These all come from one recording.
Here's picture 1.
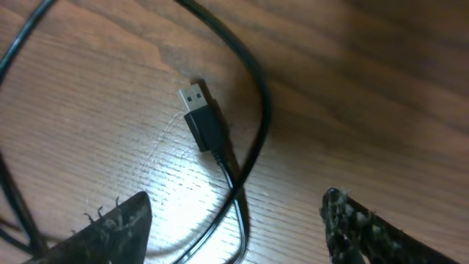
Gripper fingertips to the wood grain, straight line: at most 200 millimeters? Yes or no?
Yes.

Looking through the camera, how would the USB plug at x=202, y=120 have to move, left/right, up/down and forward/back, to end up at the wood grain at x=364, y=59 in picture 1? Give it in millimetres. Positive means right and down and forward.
79, -30, -2

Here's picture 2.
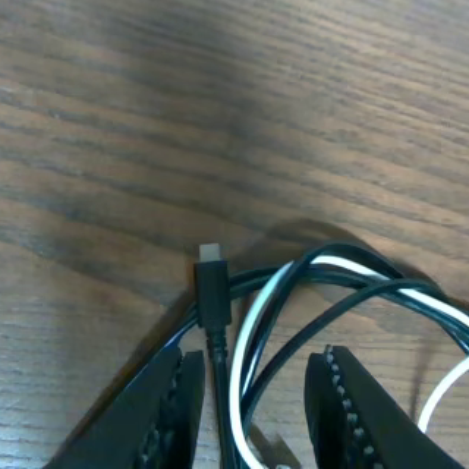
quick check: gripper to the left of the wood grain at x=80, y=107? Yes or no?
No.

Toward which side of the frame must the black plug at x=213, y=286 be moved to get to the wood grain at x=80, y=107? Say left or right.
left

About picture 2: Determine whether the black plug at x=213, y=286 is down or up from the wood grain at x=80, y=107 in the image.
down

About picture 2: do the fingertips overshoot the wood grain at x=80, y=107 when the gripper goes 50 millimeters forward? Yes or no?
No.

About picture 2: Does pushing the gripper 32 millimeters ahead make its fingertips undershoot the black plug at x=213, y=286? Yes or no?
Yes.

